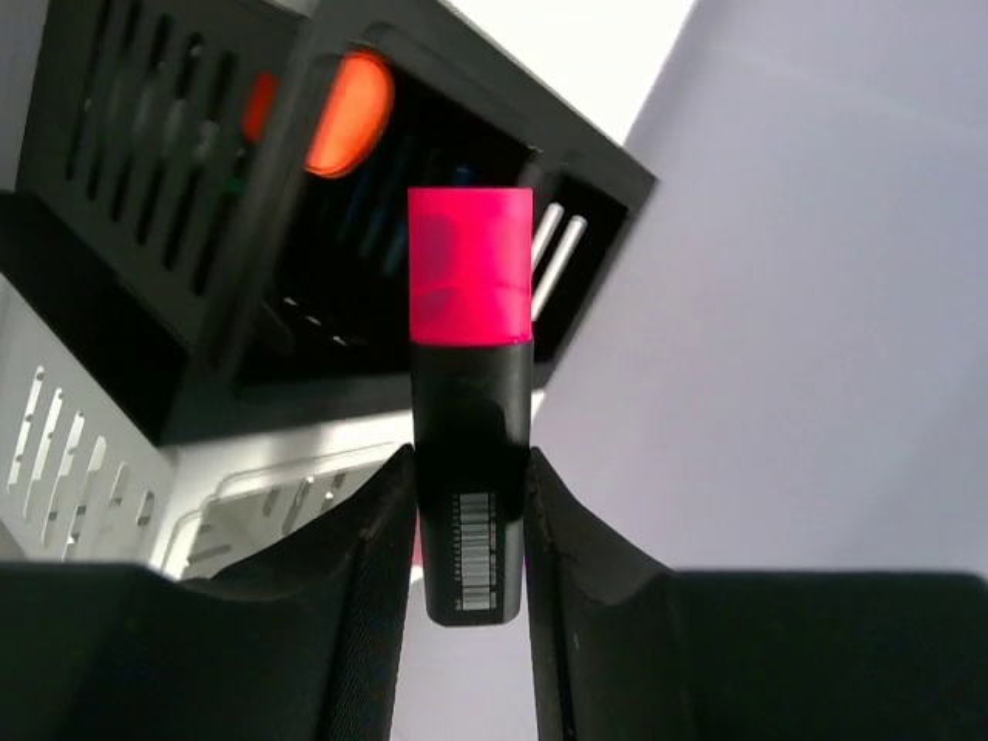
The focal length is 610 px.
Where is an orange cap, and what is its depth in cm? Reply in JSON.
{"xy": [348, 108], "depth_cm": 12.0}
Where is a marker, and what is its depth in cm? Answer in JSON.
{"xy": [468, 448], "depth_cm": 13.3}
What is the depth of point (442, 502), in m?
0.14
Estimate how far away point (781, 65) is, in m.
0.46
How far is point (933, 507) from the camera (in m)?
0.43
